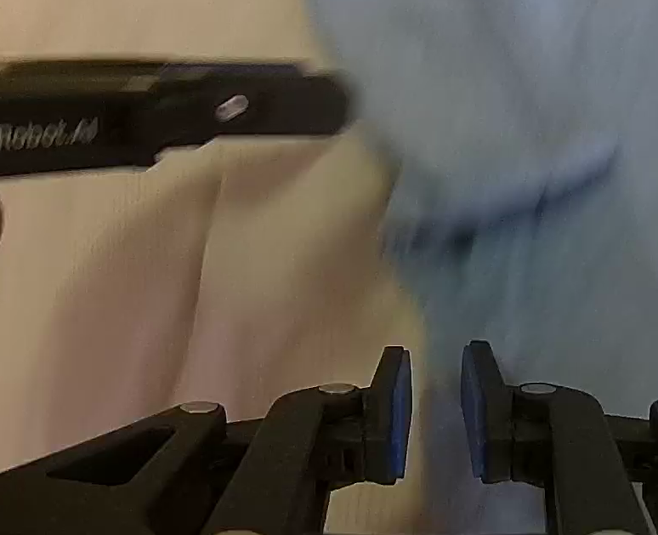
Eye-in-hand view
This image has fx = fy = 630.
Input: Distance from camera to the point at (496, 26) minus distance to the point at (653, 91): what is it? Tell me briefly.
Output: Looks like 3.4 centimeters.
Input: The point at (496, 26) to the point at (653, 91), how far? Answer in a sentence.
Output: It comes to 5.5 centimeters.
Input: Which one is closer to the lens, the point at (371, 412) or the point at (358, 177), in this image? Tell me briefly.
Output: Closer: the point at (371, 412)
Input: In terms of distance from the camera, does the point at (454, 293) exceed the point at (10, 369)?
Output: No.
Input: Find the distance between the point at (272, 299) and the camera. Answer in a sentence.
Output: That's 19.8 centimeters.
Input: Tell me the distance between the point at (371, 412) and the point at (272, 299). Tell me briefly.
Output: Estimated: 10.4 centimeters.
